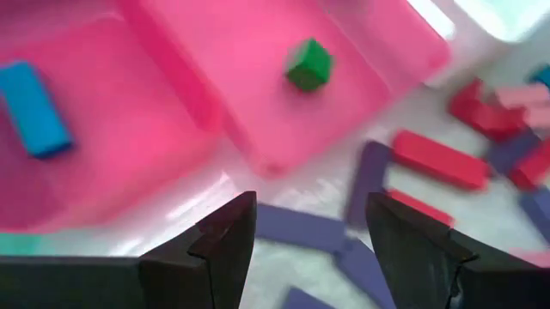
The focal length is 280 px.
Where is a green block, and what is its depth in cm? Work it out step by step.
Position in the image: (308, 63)
Edges: (293, 83), (327, 50)
Size in pixels = sqrt((327 - 293)^2 + (83 - 50)^2) = 47 px
True size: about 4.2 cm
Distance from the camera = focal length * true size / size in pixels = 280 * 4.2 / 47 = 25.0 cm
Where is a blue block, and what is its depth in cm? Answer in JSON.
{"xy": [32, 108], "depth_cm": 19.7}
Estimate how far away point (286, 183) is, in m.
0.23
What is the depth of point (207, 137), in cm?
23.0
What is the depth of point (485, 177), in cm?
25.4
